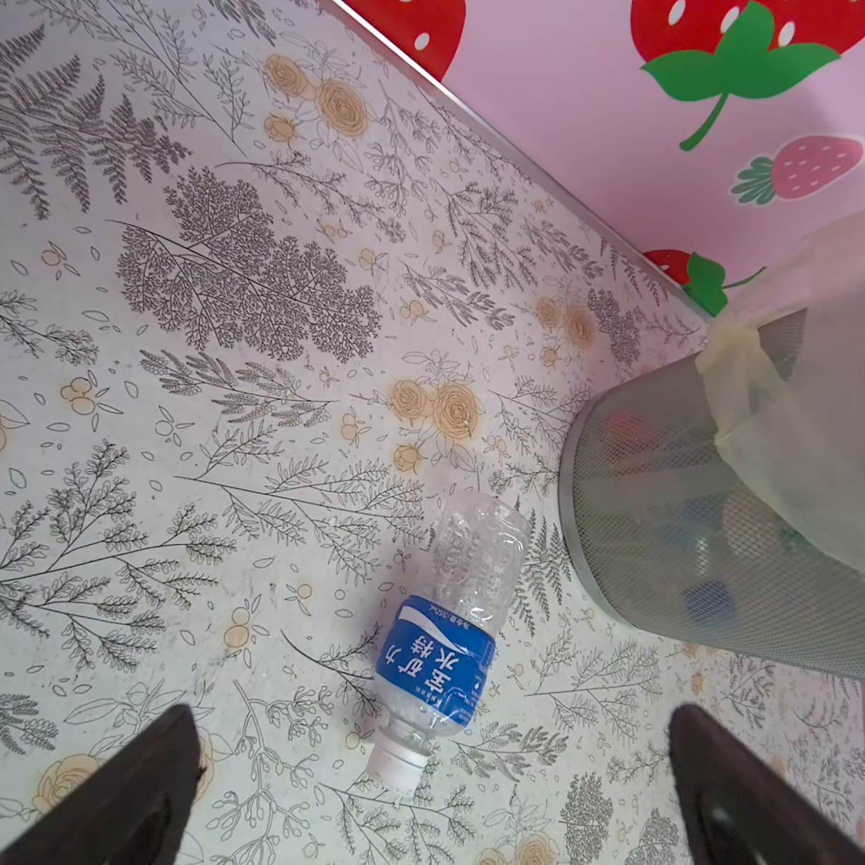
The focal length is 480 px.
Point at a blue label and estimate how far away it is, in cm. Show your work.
Position in the image: (437, 653)
Edge pixels: (389, 632), (485, 683)
Apparent size = √((485 − 389)² + (683 − 632)²) = 109 px
True size ≈ 5.4 cm
Distance from the camera = focal length × true size ÷ apparent size = 480 × 5.4 ÷ 109 = 23.8 cm
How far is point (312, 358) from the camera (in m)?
0.314
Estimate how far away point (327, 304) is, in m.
0.324
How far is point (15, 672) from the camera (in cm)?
21.8
